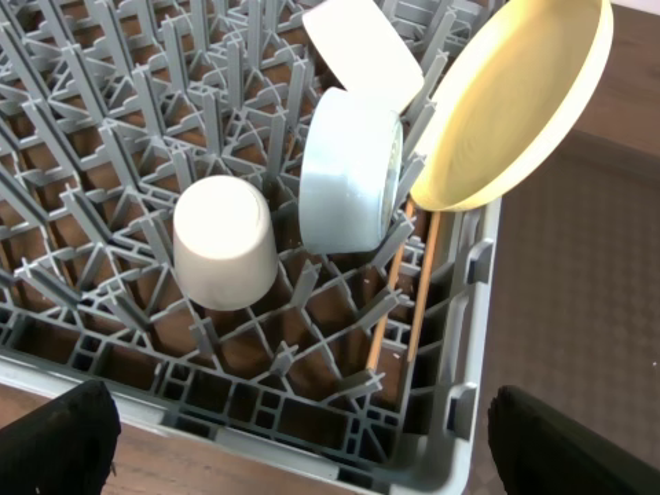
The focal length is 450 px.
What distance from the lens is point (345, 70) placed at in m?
0.33

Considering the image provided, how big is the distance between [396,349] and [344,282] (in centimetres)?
6.7

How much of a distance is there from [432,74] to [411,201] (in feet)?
0.35

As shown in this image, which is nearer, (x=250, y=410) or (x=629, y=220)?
(x=250, y=410)

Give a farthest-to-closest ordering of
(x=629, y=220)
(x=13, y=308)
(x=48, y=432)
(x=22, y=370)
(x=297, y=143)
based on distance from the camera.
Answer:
(x=629, y=220) > (x=297, y=143) > (x=13, y=308) > (x=22, y=370) > (x=48, y=432)

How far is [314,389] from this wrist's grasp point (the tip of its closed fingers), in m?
0.25

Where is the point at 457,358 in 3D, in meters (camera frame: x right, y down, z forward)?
(0.078, 0.069, 0.282)

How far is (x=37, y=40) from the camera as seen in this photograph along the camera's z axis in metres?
0.40

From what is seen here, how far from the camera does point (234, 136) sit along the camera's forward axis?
0.39 metres

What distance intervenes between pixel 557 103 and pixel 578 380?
234 millimetres

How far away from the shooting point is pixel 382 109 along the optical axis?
28.5 cm

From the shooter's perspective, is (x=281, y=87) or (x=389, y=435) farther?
(x=281, y=87)

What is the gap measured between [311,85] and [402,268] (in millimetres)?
195

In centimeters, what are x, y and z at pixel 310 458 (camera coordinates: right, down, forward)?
(-1.1, 10.9, 23.0)

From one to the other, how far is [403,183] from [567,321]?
19.2 centimetres

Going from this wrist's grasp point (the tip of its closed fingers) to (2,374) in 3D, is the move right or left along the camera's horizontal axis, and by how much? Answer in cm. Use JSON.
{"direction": "left", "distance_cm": 16.1}

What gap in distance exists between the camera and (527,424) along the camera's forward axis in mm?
83

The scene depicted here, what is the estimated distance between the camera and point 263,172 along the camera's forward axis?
0.38 meters

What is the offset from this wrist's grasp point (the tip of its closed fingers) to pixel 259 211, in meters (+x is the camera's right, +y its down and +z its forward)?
(-0.036, -0.056, 0.171)

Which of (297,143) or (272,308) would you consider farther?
(297,143)

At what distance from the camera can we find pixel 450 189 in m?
0.35

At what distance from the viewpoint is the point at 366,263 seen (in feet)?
1.21

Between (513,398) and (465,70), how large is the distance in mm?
367

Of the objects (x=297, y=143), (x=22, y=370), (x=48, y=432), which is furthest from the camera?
(x=297, y=143)

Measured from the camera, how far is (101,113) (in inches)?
14.51

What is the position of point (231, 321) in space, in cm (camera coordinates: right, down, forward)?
(-7.6, 5.7, 34.2)

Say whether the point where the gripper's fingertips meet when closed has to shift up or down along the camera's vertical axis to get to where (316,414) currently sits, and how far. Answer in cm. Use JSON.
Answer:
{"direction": "down", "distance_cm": 8.8}
